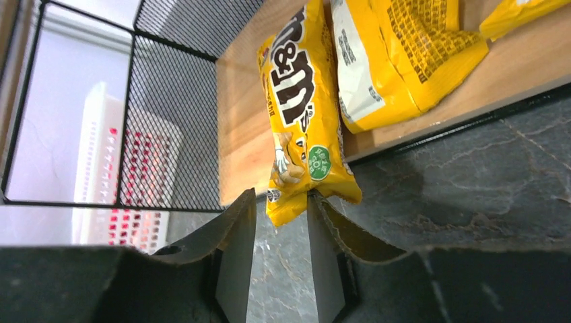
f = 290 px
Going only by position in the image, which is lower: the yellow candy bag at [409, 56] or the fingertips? The fingertips.
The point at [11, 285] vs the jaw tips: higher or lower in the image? Lower.
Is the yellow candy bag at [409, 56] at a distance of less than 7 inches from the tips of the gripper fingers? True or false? True.
